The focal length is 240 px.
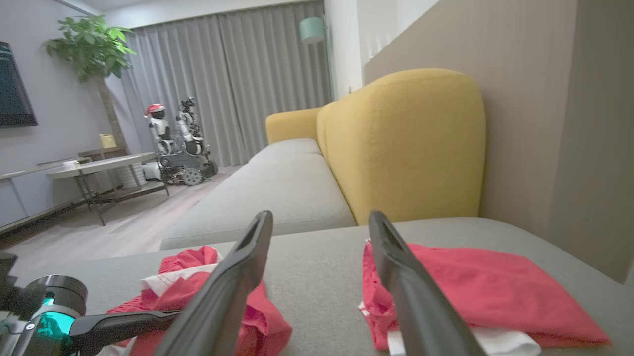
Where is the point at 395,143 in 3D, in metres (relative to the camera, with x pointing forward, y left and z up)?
(0.558, -0.176, 0.125)

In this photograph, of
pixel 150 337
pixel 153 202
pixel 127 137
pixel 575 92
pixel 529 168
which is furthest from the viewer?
pixel 127 137

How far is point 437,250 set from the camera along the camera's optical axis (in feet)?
1.048

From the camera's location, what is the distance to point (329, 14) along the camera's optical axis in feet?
9.304

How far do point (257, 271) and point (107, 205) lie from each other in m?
2.957

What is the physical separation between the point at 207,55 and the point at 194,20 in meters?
0.451

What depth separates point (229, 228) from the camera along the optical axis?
665 mm

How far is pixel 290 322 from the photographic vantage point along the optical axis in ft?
0.892

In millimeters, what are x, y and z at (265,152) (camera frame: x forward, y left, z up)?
(2125, 455, 399)

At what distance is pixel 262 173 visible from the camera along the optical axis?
1.154 meters

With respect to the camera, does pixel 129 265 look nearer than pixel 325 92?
Yes

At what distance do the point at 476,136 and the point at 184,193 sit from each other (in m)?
2.575

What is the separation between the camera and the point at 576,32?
1.181 ft

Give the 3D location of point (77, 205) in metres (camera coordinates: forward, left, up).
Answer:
(2.401, 2.446, -0.077)

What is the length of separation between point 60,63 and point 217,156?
1.928m

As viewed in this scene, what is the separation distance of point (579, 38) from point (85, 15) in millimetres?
4527

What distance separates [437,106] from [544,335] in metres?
0.465

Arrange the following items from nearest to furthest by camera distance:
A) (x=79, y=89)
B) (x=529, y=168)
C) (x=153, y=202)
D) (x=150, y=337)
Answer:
(x=150, y=337), (x=529, y=168), (x=153, y=202), (x=79, y=89)

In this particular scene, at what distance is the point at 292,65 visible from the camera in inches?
133.41

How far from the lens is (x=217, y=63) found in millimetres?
3335

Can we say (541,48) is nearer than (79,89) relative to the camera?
Yes

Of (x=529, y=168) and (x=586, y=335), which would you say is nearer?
(x=586, y=335)

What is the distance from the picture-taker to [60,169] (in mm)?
1867
